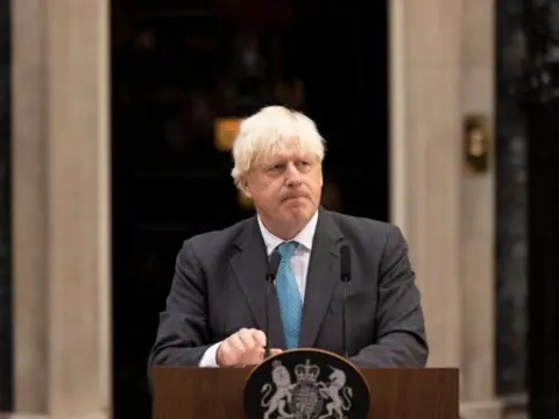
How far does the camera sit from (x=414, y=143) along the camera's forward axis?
34.6ft

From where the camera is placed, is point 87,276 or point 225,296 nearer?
point 225,296

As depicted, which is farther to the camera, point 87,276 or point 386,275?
point 87,276

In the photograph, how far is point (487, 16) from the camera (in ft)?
34.6

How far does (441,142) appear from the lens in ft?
34.5

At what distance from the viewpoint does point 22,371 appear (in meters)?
10.6

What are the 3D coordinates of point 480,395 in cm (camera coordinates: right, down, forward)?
(86, 80, 1065)

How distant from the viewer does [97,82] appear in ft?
34.6

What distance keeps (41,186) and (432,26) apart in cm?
179

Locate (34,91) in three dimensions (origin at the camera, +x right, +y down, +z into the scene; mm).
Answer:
(-1036, -500, 10472)

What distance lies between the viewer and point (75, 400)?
34.6 ft

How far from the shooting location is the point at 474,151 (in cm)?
1054

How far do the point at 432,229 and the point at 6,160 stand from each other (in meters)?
1.85

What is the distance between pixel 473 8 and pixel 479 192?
78cm

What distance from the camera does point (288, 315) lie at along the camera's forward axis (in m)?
5.46

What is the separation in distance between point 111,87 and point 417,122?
1.49 metres

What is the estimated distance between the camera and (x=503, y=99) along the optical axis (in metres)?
10.7

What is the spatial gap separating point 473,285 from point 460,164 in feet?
1.73

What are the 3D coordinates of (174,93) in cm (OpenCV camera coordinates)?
(-48, -53, 1134)

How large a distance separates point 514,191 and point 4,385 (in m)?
2.36

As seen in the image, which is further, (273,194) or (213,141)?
(213,141)
